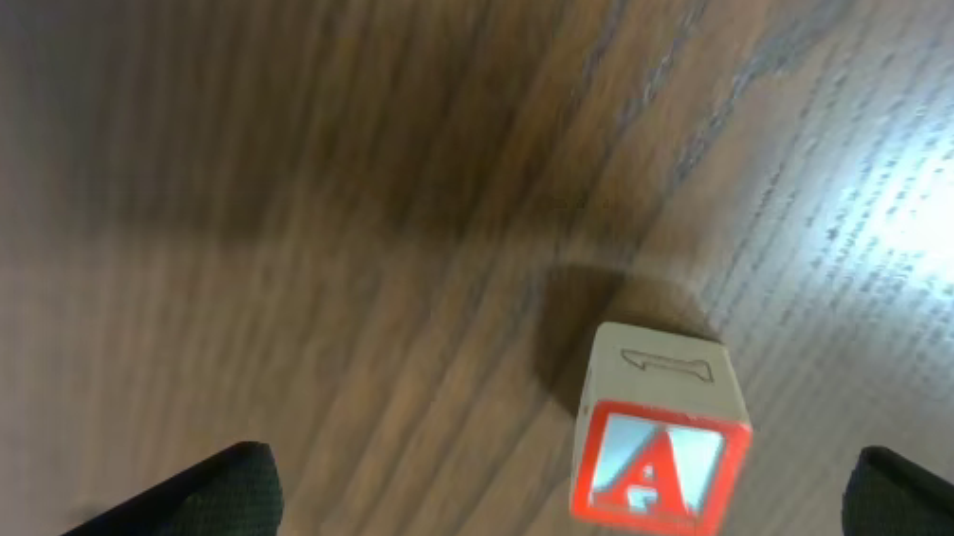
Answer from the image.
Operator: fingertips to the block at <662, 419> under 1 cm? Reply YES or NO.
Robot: NO
